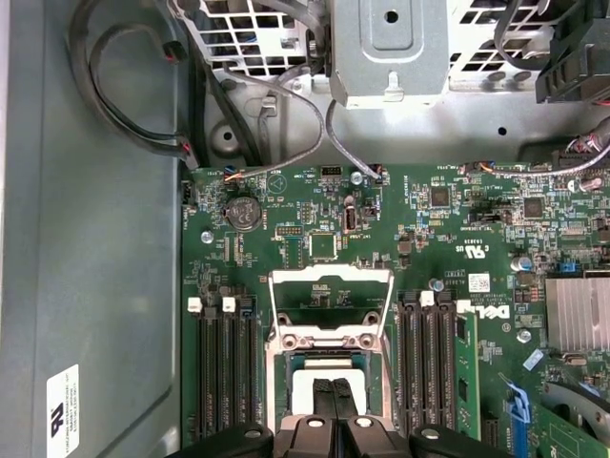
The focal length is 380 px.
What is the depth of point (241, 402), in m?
0.229
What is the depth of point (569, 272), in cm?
22.7
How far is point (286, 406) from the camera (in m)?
0.230
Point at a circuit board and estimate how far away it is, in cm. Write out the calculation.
Position in the image: (481, 248)
Edge pixels: (395, 166), (395, 422)
Size in pixels = 422 - 166 = 256 px
Physical size ≈ 15.7 cm
Distance from the camera = focal length * physical size / size in pixels = 380 * 15.7 / 256 = 23.3 cm
